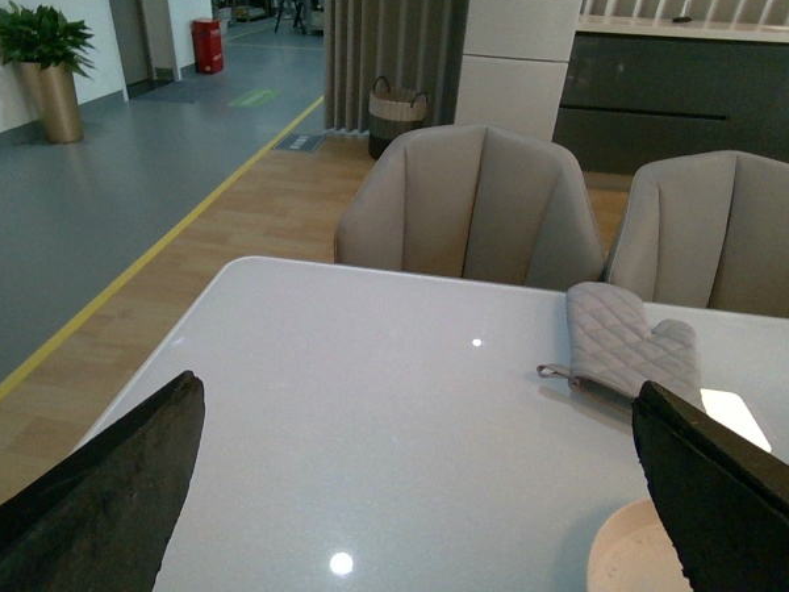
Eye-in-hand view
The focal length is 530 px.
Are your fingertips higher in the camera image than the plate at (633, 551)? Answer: Yes.
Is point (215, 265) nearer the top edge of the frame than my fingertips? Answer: Yes.
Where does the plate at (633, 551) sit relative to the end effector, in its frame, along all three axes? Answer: Right 21.0 centimeters, down 33.5 centimeters, forward 18.1 centimeters.
